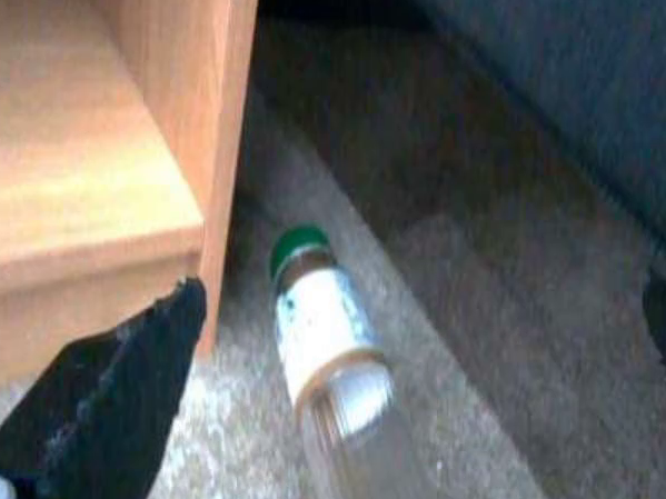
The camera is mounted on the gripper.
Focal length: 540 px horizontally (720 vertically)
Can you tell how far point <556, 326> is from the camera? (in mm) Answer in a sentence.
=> Point <556, 326> is at a depth of 407 mm.
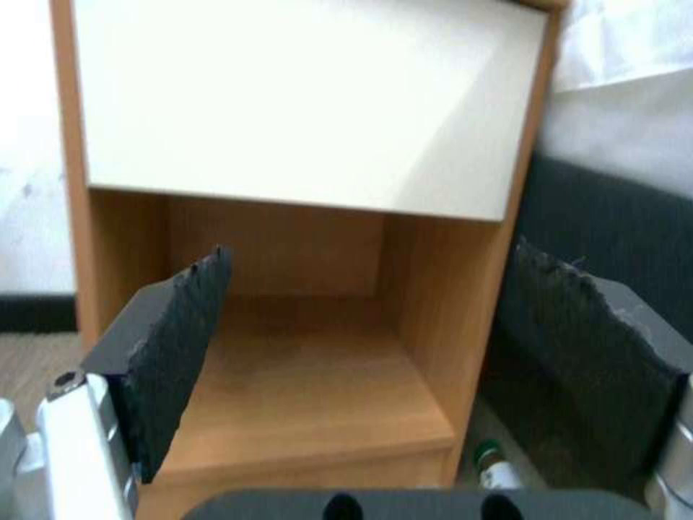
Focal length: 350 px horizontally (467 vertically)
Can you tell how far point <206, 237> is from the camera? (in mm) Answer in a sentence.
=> Point <206, 237> is at a depth of 607 mm.
